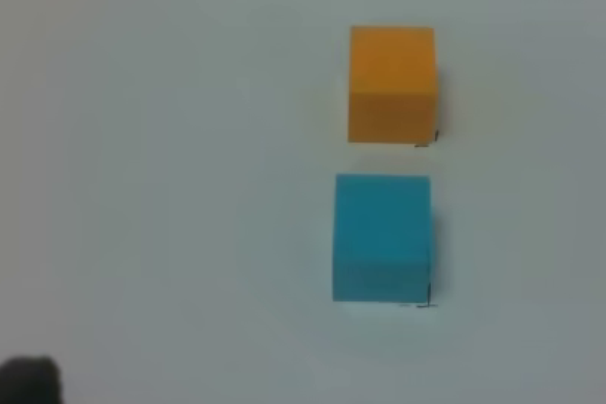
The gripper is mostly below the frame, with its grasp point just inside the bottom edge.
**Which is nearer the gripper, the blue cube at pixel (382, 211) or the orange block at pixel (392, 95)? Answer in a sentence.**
Go with the blue cube.

